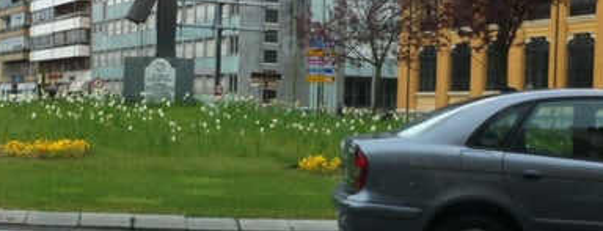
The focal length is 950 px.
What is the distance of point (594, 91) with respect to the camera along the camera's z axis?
7204 millimetres

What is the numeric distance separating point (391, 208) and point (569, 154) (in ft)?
4.32

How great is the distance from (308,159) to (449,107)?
7764 millimetres

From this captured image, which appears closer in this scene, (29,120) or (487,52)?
(29,120)

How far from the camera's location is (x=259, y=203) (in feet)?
37.7

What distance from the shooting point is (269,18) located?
245 ft

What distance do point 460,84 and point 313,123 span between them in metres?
33.1

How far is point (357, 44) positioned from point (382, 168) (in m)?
30.9

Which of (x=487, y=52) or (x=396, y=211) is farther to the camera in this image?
(x=487, y=52)

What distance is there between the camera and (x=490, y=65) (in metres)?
51.2

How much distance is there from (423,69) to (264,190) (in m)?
44.4

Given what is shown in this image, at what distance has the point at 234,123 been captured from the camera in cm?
2090

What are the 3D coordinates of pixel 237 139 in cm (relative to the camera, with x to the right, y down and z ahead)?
(-121, 45, 1814)

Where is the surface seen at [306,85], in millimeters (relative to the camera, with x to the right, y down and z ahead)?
(384, -2182, 70124)

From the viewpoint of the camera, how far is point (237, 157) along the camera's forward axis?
53.8 ft

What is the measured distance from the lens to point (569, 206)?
6.80m

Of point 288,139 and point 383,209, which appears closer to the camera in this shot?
point 383,209

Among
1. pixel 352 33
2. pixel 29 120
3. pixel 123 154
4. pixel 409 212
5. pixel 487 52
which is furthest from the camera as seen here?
pixel 487 52

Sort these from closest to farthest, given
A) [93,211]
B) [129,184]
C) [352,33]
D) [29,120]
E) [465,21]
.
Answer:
1. [93,211]
2. [129,184]
3. [29,120]
4. [465,21]
5. [352,33]

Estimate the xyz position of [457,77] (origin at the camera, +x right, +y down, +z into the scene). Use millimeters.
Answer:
(8633, -2080, 53750)

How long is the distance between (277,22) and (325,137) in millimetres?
56544

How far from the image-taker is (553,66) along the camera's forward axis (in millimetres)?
48659

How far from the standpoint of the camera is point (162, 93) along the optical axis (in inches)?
1059
